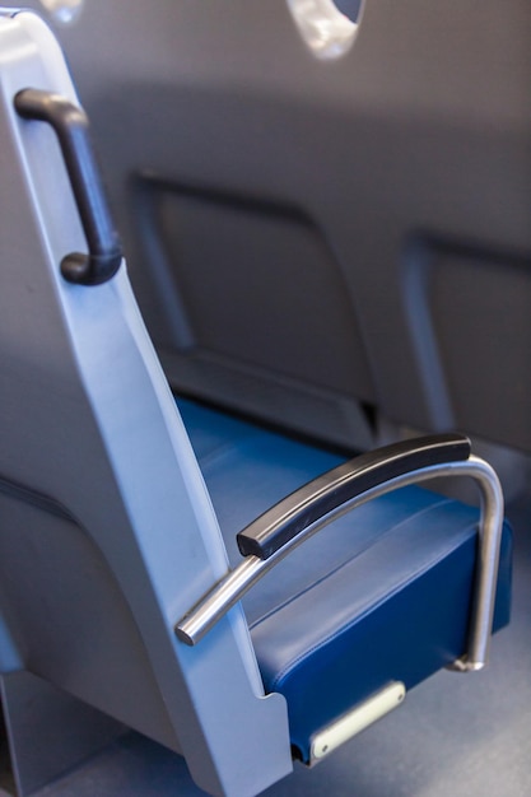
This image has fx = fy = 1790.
- Distance of the metal armrest tube at (x=484, y=560) relative to the chrome armrest at (x=343, y=500) (m)? Roughly is fine. Reply in plain English.
- Best guess: 0.3 meters.
